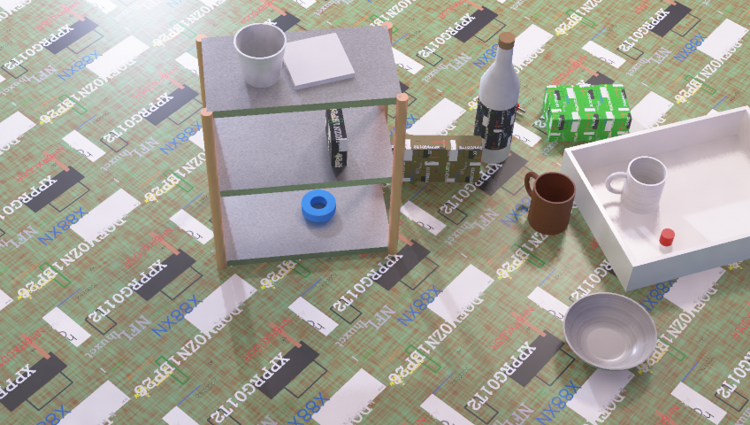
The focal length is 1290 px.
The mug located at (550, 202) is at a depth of 2.4 m.
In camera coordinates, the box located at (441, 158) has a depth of 2.5 m.
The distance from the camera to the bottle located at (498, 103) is 2.4 m.
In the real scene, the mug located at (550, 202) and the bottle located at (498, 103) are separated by 0.2 m, point to point.
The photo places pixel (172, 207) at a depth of 2.5 m.
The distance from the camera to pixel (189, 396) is 2.2 m.
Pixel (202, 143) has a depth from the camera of 2.6 m.
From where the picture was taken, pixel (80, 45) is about 2.7 m away.
